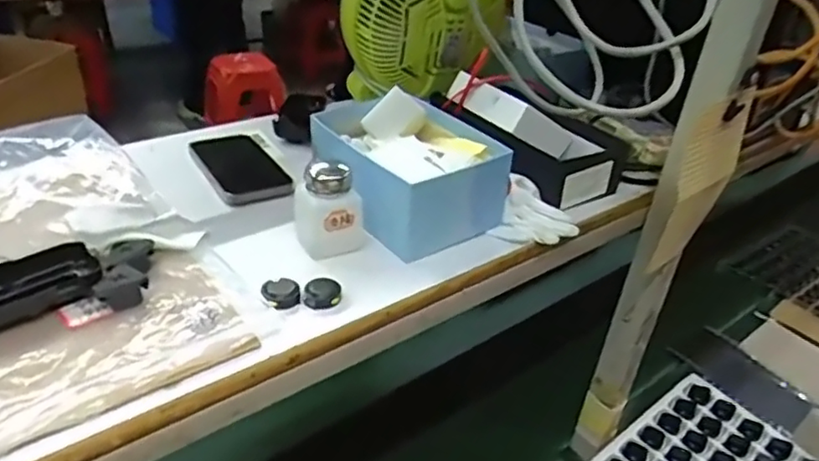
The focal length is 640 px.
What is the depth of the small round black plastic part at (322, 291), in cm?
52.1
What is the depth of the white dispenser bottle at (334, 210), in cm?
56.9
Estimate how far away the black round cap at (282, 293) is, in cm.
51.3
